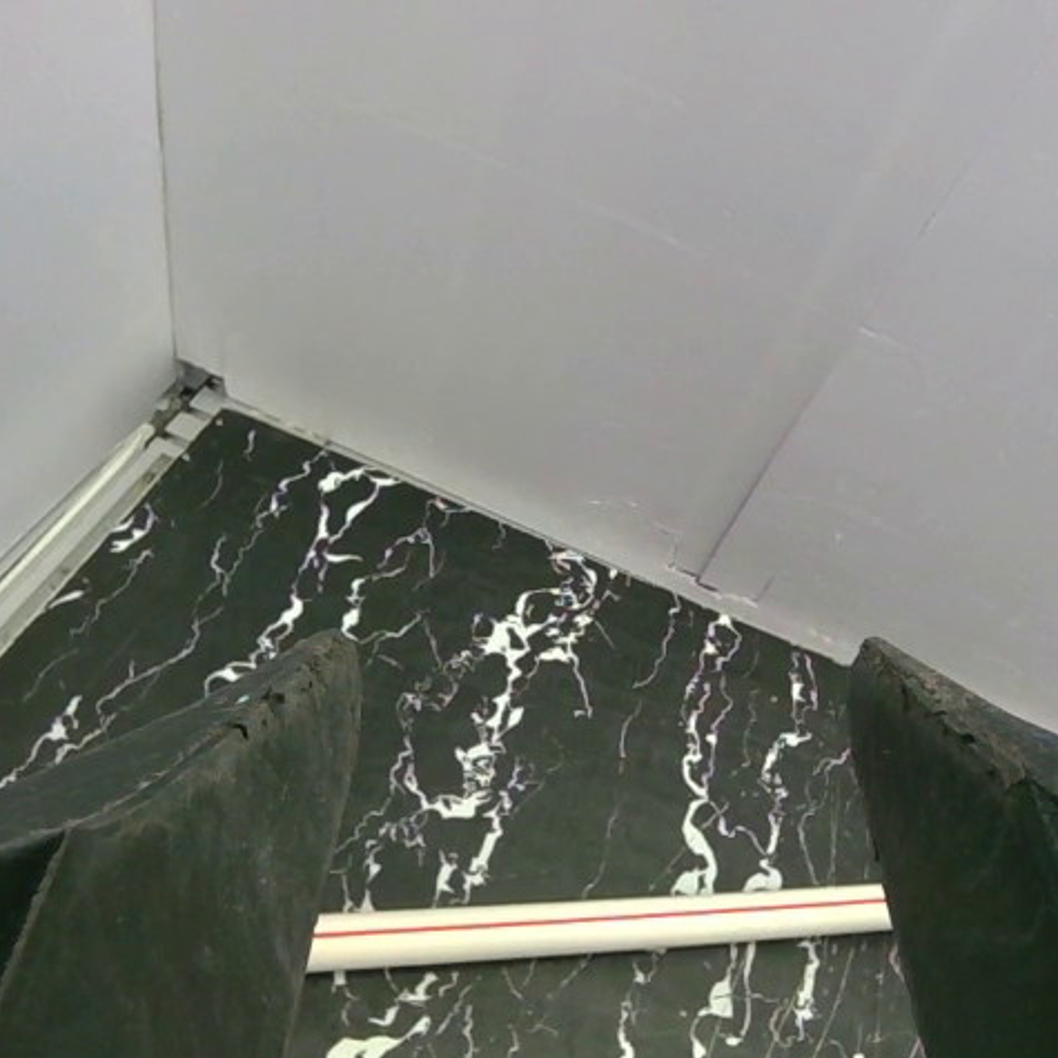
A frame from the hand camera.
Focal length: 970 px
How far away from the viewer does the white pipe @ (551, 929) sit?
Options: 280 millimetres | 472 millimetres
472 millimetres
